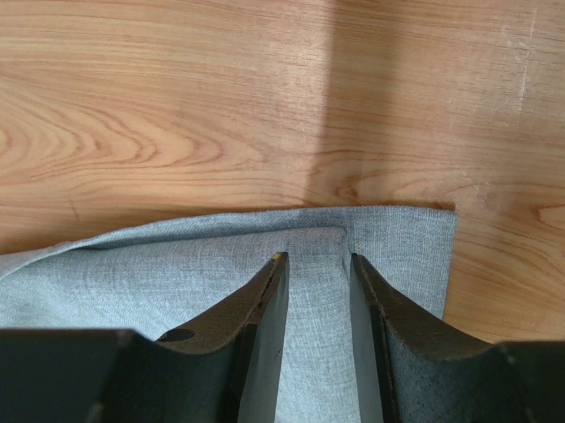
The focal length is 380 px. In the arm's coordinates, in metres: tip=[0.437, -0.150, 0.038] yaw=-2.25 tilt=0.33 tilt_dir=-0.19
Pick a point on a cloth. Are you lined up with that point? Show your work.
Cloth: pixel (160, 273)
Spot straight below the gripper: (324, 244)
Error right in the picture ~ -0.076 m
Error up in the picture ~ -0.023 m
Picture right, in the arm's axes = (cos(yaw), sin(yaw)) = (cos(-2.25), sin(-2.25)) = (-0.628, -0.778)
Picture up, in the arm's axes = (-sin(yaw), cos(yaw)) = (0.778, -0.628)
Move = error right * picture right + error up * picture up = -0.076 * (-0.628, -0.778) + (-0.023) * (0.778, -0.628) = (0.030, 0.074) m
Goal = tip + move = (0.437, -0.150) + (0.030, 0.074) = (0.467, -0.076) m
Length of the move = sqrt(0.030**2 + 0.074**2) = 0.080 m
Lined up (within 0.02 m)? 0.080 >= 0.02, so no
